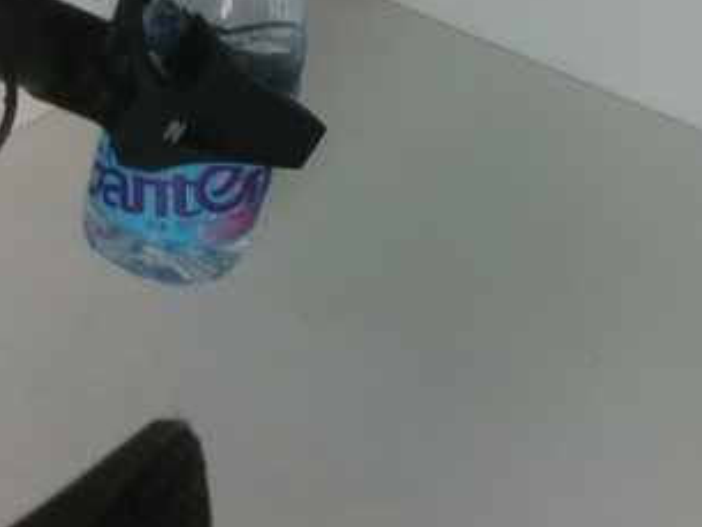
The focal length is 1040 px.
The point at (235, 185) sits 39.7 cm from the camera.
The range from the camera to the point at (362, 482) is 45.5 cm.
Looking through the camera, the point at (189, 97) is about 35.2 cm away.
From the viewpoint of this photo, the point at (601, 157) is 62.0 cm away.
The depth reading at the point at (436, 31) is 73.3 cm.
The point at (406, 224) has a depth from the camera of 57.8 cm.
